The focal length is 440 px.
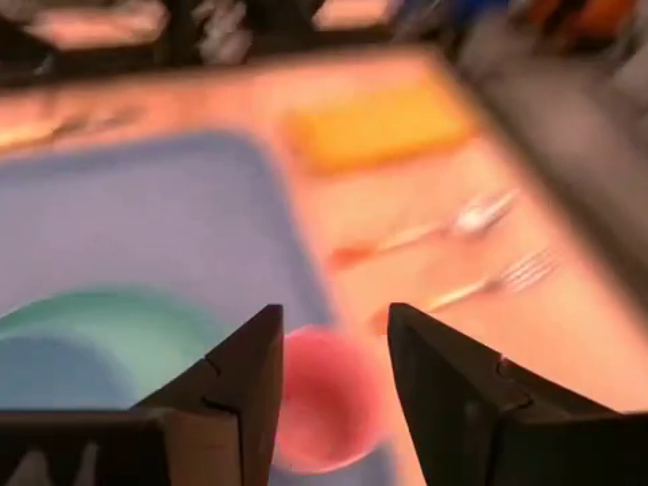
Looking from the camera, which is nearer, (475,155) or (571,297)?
(571,297)

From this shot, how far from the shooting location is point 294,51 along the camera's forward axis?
62.2 centimetres

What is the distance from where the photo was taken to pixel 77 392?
0.325 meters

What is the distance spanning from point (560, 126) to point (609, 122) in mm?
262

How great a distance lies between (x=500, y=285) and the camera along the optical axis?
0.452 metres

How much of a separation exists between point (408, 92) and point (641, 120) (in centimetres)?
202.8

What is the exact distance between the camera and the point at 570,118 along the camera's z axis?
2.036 meters

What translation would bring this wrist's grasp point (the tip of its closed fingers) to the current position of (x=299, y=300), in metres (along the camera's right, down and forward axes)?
(-0.026, 0.034, 0.296)

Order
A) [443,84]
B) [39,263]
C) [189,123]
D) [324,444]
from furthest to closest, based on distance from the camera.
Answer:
[443,84]
[189,123]
[39,263]
[324,444]

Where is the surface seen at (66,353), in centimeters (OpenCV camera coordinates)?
(-20.7, 8.9, 33.5)

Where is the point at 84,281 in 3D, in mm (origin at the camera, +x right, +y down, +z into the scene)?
(-218, 35, 379)

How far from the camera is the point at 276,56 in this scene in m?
0.613

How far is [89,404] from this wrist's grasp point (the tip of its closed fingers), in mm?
301

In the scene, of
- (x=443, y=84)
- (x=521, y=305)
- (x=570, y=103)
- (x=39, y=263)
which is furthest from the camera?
(x=570, y=103)

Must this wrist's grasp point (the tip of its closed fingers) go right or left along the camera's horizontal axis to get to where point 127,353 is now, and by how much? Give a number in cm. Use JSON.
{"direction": "left", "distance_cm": 16.5}

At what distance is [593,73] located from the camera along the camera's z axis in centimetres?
228.5

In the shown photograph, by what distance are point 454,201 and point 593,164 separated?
168.4 centimetres

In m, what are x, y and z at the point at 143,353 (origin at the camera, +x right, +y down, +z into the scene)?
(-0.150, 0.092, 0.352)

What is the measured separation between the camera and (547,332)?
0.431 meters

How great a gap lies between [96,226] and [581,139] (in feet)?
6.819

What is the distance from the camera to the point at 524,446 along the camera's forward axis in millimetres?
56

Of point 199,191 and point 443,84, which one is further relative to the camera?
point 443,84

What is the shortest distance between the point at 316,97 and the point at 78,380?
0.434 m

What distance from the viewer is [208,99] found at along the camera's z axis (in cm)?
55.0

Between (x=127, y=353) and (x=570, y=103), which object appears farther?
(x=570, y=103)

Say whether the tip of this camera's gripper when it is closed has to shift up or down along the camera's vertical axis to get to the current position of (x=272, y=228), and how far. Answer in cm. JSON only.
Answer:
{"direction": "up", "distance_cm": 3.4}

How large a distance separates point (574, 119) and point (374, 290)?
79.64 inches
